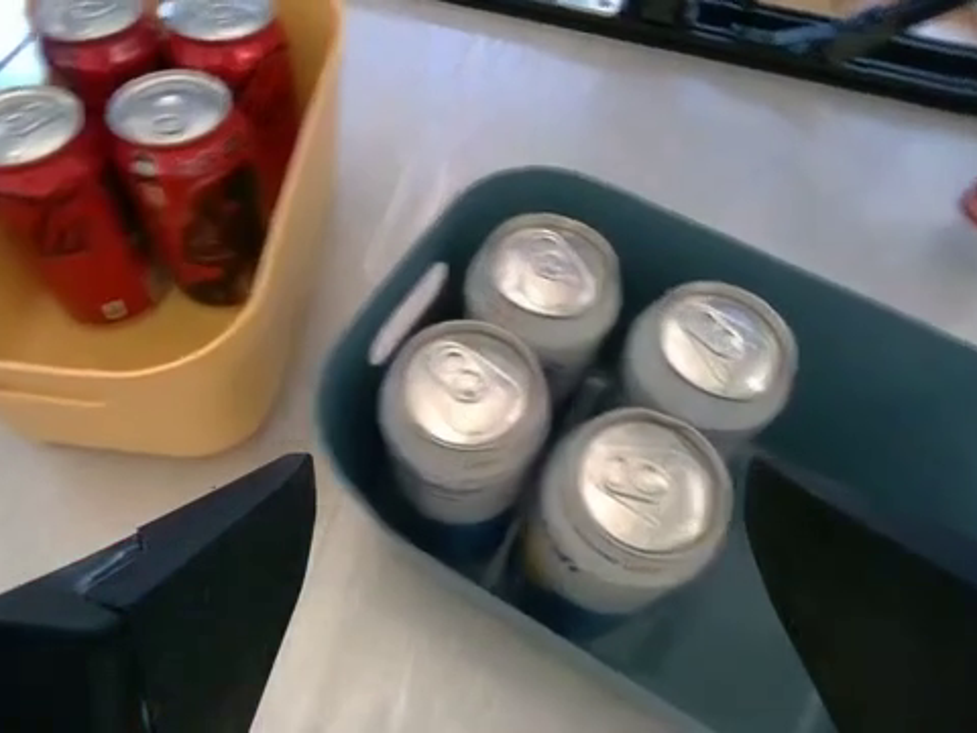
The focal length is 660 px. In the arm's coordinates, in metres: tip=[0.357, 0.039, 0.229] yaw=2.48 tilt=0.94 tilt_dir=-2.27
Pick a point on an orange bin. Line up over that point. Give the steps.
Orange bin: pixel (161, 383)
Where the gripper would land: (448, 694)
Error right in the picture: about -0.116 m
Error up in the picture: about 0.092 m
Picture right, in the arm's axes = (cos(yaw), sin(yaw)) = (cos(2.48), sin(2.48)) = (-0.789, 0.614)
Picture up, in the arm's axes = (-sin(yaw), cos(yaw)) = (-0.614, -0.789)
Move = error right * picture right + error up * picture up = -0.116 * (-0.789, 0.614) + 0.092 * (-0.614, -0.789) = (0.035, -0.144) m
New position = tip + move = (0.357, 0.039) + (0.035, -0.144) = (0.392, -0.105) m
Length of the move = sqrt(0.035^2 + (-0.144)^2) = 0.148 m
Lined up before the move (within 0.02 m)? 0.148 >= 0.02, so no
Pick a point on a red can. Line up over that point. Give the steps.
Red can: pixel (102, 49)
Where the gripper would land: (448, 694)
Error right in the picture: about -0.185 m
Error up in the picture: about 0.282 m
Picture right, in the arm's axes = (cos(yaw), sin(yaw)) = (cos(2.48), sin(2.48)) = (-0.789, 0.614)
Picture up, in the arm's axes = (-sin(yaw), cos(yaw)) = (-0.614, -0.789)
Move = error right * picture right + error up * picture up = -0.185 * (-0.789, 0.614) + 0.282 * (-0.614, -0.789) = (-0.027, -0.336) m
New position = tip + move = (0.357, 0.039) + (-0.027, -0.336) = (0.330, -0.297) m
Length of the move = sqrt((-0.027)^2 + (-0.336)^2) = 0.337 m
Lined up before the move (within 0.02 m)? 0.337 >= 0.02, so no
